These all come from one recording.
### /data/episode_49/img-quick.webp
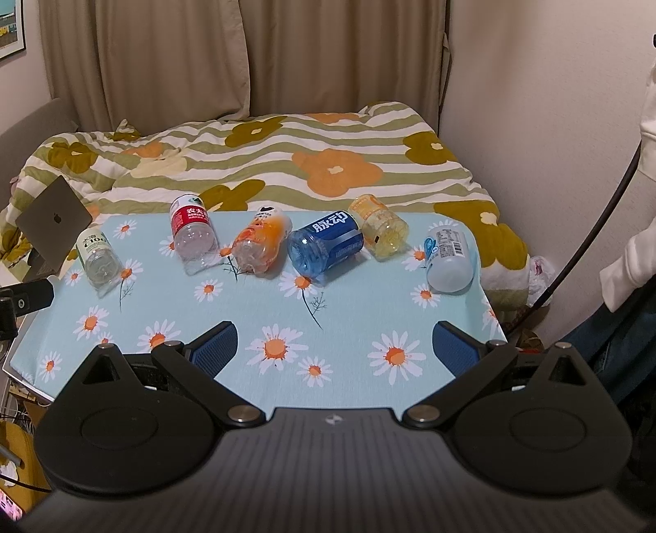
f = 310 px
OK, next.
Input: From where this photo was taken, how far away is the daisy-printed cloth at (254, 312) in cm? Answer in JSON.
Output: {"answer_cm": 36.1}
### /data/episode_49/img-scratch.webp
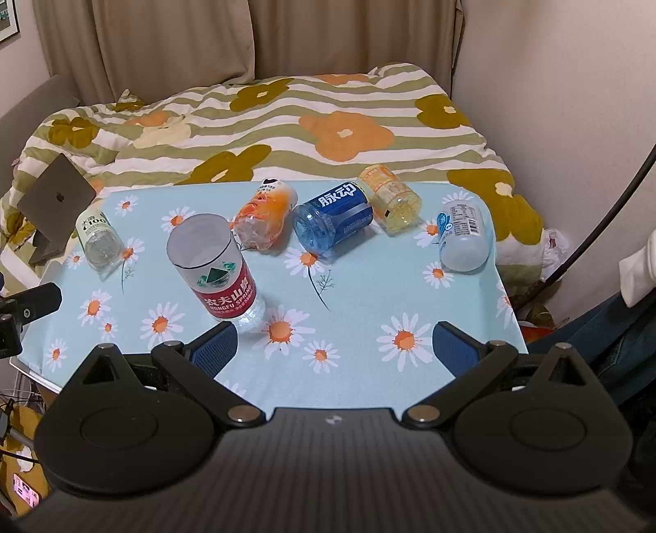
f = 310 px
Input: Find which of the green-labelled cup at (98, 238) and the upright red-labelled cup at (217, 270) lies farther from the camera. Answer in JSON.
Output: {"answer": "green-labelled cup"}
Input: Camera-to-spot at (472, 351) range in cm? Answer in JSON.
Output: {"answer_cm": 9.8}
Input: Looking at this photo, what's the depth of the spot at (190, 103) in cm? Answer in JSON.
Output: {"answer_cm": 111.6}
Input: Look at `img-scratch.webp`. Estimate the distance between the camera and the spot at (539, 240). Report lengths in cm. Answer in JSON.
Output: {"answer_cm": 51.4}
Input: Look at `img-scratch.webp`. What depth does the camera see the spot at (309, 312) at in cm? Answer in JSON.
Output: {"answer_cm": 33.4}
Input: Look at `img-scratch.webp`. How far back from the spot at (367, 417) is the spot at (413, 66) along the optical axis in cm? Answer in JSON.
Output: {"answer_cm": 109.0}
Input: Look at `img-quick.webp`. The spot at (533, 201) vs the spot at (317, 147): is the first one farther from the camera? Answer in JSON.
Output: {"answer": false}
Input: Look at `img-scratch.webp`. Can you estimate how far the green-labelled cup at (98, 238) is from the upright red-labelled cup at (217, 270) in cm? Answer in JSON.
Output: {"answer_cm": 26.8}
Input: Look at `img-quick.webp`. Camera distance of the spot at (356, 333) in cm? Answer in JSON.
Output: {"answer_cm": 34.1}
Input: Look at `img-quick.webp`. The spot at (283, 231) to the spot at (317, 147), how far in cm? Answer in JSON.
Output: {"answer_cm": 71.3}
